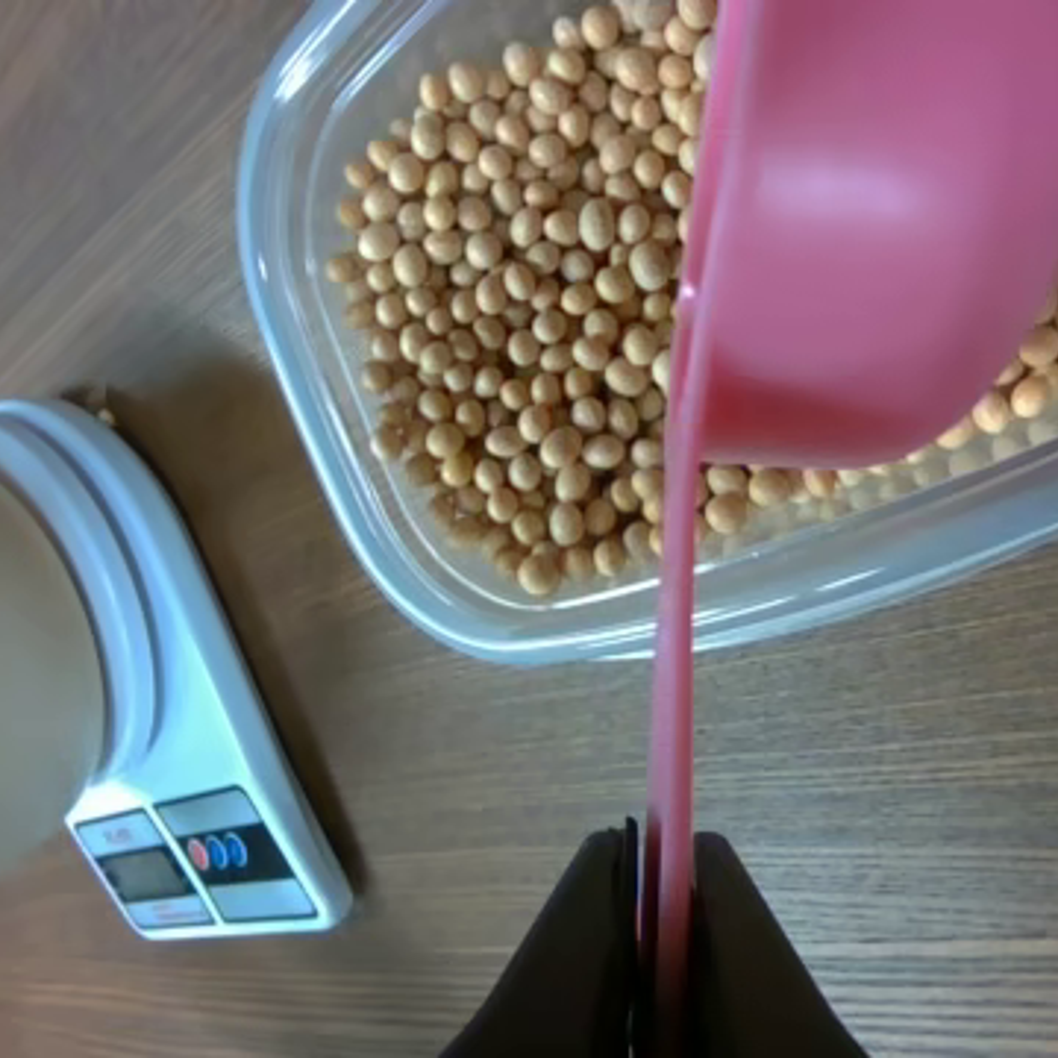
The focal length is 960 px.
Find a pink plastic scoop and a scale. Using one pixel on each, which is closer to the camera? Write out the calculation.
Pink plastic scoop: pixel (900, 116), depth ≈ 8.3 cm
Scale: pixel (189, 821), depth ≈ 35.0 cm
Compare the depths: 8.3 < 35.0
Closer: pink plastic scoop
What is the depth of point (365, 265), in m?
0.179
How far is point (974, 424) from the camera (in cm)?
14.7
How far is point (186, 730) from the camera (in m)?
0.330
